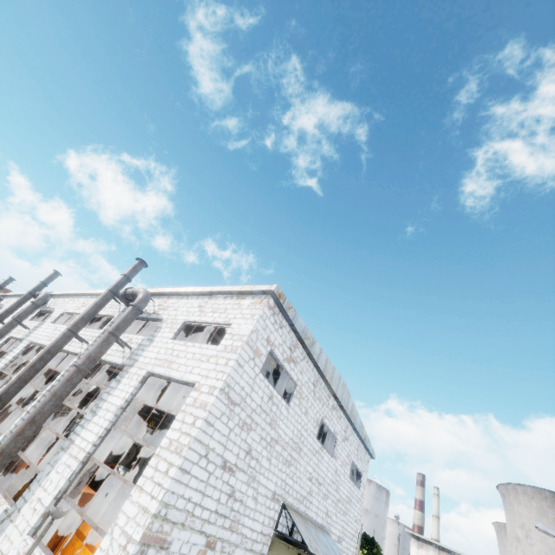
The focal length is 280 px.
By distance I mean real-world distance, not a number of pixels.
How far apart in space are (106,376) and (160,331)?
40.0 metres

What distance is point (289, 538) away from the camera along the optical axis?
10.5m

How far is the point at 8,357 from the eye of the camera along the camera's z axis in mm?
17953

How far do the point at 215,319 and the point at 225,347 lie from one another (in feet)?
5.97

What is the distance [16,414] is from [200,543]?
5639 cm

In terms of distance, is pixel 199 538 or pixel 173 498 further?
pixel 199 538

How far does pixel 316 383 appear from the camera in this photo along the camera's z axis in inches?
571

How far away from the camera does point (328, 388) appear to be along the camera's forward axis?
15.6 m

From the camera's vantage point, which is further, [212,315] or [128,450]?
[128,450]

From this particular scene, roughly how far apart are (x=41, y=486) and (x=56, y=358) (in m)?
9.51

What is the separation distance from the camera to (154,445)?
30.6 m

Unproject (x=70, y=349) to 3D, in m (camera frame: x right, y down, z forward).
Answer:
(-11.24, 3.94, 15.09)

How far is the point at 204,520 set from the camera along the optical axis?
8.08 m

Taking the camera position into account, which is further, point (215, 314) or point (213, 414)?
point (215, 314)

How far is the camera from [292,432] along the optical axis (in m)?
12.3

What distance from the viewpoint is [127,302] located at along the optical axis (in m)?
15.3

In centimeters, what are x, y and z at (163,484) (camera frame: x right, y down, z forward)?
(-298, 540, 725)

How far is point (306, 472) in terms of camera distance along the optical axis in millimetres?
13219

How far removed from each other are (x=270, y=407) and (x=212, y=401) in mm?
3325

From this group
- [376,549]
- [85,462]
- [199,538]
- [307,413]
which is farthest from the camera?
[376,549]

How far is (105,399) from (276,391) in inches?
262

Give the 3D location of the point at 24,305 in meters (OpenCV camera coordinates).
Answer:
(-23.16, 2.58, 25.42)

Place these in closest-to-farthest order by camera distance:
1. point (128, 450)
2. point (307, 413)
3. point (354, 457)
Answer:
point (307, 413) < point (354, 457) < point (128, 450)
